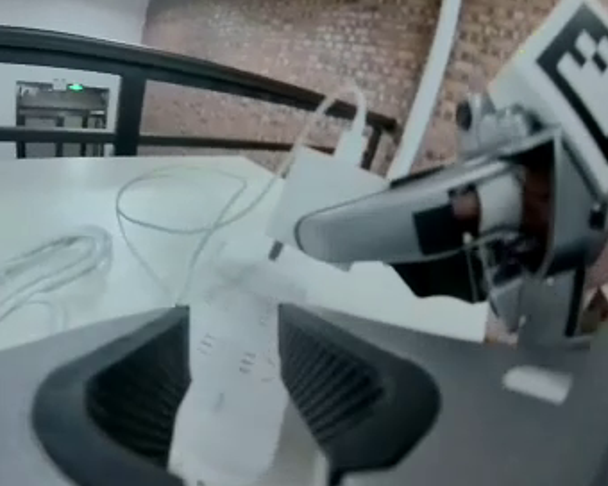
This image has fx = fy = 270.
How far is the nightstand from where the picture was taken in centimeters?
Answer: Not found.
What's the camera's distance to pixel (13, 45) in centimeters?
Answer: 21.7 centimeters.
